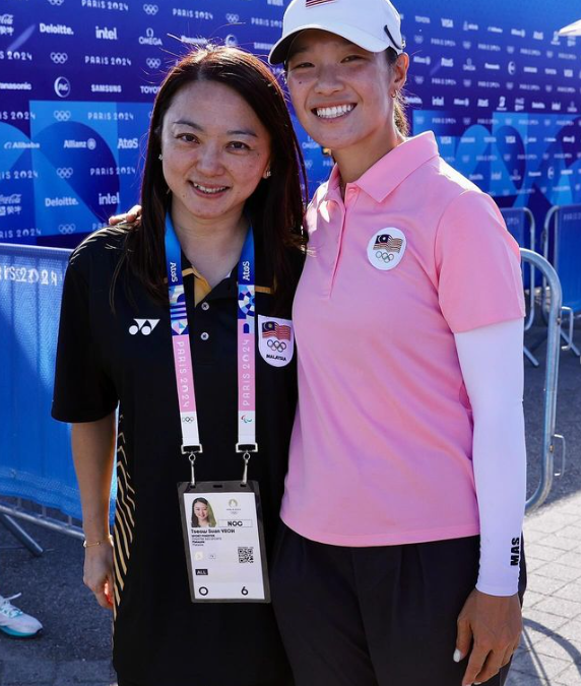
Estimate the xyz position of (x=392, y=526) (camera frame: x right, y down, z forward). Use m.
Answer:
(0.20, 0.37, 1.92)

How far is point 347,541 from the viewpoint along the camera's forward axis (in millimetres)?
1940

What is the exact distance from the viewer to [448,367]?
1.88 metres

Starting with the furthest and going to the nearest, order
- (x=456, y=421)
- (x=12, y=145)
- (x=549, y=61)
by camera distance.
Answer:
(x=549, y=61) > (x=12, y=145) > (x=456, y=421)

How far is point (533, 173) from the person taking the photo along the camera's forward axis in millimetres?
10766

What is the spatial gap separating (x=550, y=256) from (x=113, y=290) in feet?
28.3

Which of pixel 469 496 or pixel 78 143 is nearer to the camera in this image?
pixel 469 496

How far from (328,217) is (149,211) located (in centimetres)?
43

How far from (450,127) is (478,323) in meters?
8.17

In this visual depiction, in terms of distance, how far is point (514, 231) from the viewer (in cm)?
884

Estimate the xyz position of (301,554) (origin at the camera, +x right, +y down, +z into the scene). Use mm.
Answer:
(22, 444, 2008)

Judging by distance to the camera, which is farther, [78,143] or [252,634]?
[78,143]

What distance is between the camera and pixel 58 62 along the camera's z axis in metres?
6.05

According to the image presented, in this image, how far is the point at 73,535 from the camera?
12.2ft

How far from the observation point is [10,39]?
581 centimetres

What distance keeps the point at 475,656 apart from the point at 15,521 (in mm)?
3572

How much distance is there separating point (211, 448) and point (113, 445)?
0.41 meters

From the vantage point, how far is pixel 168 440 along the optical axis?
2.08 m

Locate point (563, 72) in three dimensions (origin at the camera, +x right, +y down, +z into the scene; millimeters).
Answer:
(3190, -3161, 11180)

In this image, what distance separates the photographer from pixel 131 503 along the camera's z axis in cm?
216

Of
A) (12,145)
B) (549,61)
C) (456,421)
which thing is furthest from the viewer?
(549,61)

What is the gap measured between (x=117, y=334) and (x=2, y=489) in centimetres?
201

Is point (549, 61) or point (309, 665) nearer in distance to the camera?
point (309, 665)
